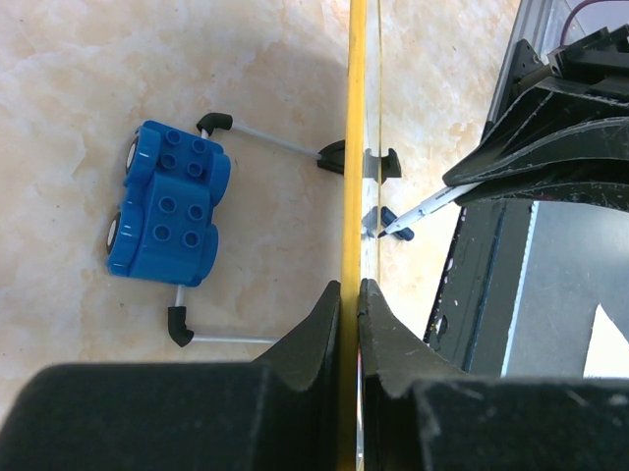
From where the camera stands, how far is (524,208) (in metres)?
0.521

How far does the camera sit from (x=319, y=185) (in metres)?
0.350

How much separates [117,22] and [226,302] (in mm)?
193

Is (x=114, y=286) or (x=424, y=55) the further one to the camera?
(x=424, y=55)

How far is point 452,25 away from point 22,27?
43.6 centimetres

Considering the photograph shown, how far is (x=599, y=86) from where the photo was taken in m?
0.197

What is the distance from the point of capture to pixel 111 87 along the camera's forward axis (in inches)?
10.63

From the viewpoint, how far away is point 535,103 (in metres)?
0.240

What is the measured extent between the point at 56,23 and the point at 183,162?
0.349ft

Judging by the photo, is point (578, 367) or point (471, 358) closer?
point (471, 358)

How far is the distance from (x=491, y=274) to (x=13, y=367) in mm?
423

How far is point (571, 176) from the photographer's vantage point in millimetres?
215

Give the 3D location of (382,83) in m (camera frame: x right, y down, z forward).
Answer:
(0.068, -0.149, 0.412)

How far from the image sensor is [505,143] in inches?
9.84

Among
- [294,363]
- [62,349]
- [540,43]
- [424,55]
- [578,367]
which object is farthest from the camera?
[540,43]

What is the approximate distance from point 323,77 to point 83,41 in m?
0.182

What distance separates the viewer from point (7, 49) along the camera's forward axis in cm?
24.4

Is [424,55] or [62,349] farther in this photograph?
[424,55]

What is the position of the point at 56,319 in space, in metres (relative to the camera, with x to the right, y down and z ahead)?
(-0.137, 0.045, 0.238)

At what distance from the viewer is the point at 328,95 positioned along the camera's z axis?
369 millimetres

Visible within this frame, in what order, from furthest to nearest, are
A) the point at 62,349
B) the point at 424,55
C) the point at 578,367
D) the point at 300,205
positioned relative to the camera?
the point at 578,367 > the point at 424,55 > the point at 300,205 > the point at 62,349

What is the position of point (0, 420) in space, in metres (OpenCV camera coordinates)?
(-0.153, 0.090, 0.219)

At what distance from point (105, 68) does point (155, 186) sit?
0.294ft
